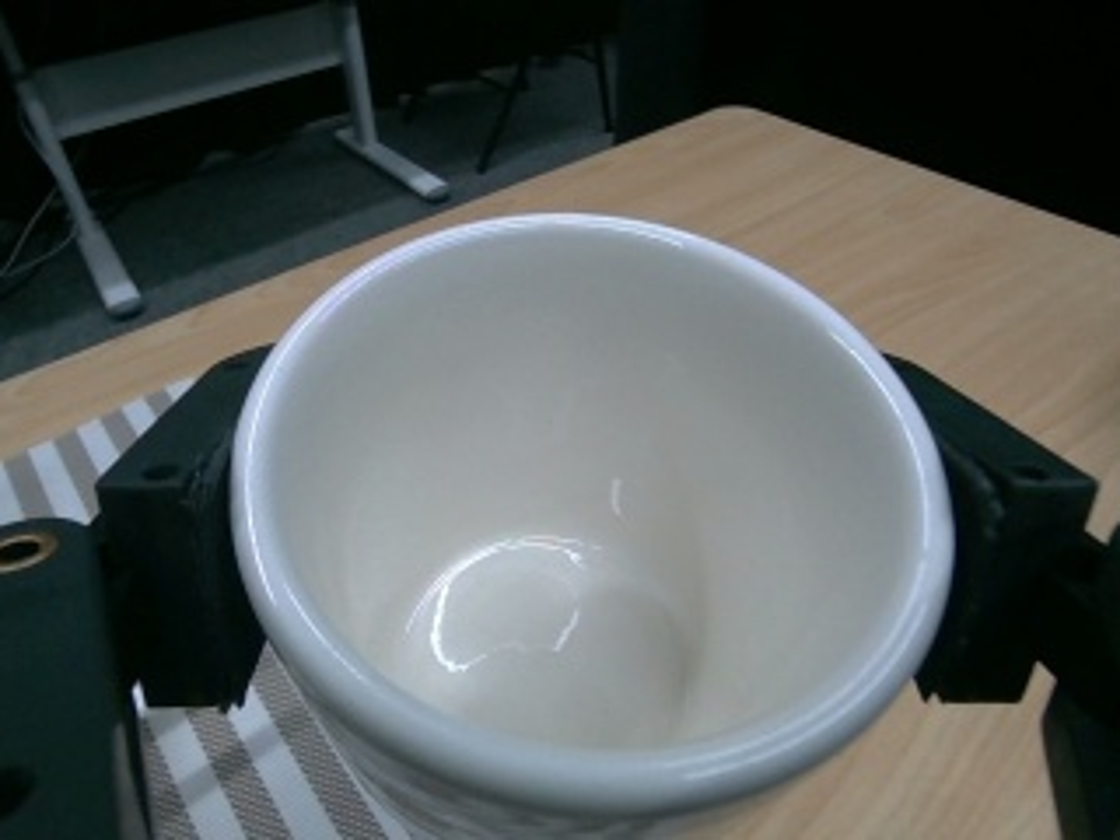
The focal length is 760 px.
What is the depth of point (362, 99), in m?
2.057
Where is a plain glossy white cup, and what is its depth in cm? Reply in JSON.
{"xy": [596, 533], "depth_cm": 12.4}
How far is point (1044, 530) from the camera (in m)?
0.074
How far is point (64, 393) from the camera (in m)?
0.387
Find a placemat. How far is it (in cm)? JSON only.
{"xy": [250, 778], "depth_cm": 24.0}
